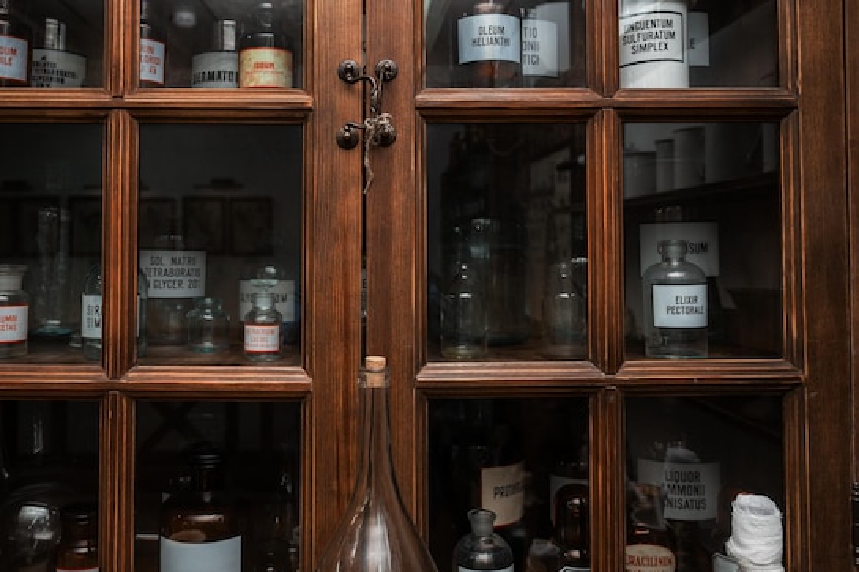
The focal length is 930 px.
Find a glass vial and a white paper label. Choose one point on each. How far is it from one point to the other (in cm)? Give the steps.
Glass vial: pixel (205, 557), depth ≈ 102.3 cm
White paper label: pixel (684, 487), depth ≈ 106.7 cm
Offset across the image ≈ 54.6 cm
Depth offset = 106.7 − 102.3 = 4.4 cm
Straight-line distance = √(offset across the image² + depth offset²) = √(54.6² + 4.4²) = 54.8 cm
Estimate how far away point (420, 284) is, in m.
0.990
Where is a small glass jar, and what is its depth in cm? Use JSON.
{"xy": [2, 312], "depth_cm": 103.9}
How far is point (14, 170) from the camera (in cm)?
106.5
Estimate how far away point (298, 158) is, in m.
1.004
